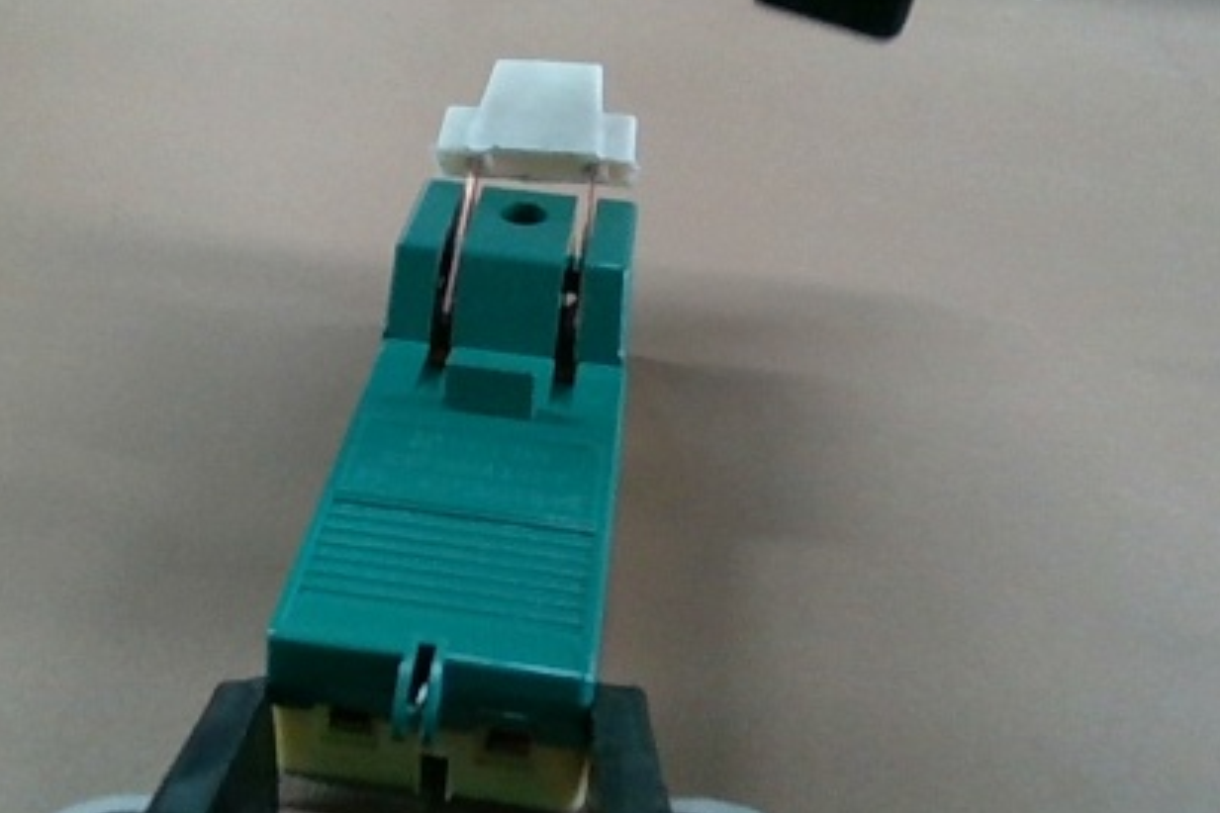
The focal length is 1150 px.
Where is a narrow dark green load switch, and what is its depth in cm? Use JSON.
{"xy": [437, 624], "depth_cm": 15.0}
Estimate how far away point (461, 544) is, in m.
0.162
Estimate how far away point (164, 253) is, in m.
0.284
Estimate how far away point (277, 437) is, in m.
0.227
